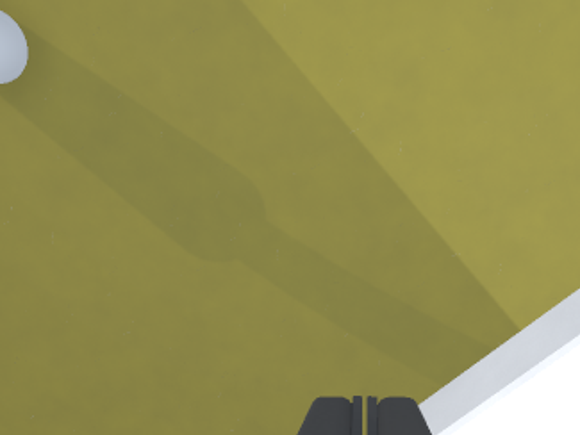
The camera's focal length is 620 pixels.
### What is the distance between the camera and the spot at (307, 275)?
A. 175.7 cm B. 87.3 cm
B

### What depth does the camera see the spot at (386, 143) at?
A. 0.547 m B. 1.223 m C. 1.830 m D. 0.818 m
D

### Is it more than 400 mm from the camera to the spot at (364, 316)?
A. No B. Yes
B

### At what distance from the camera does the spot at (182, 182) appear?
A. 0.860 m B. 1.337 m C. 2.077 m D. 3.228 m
A

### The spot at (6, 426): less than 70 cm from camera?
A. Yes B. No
B

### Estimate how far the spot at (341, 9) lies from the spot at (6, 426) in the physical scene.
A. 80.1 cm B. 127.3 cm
A

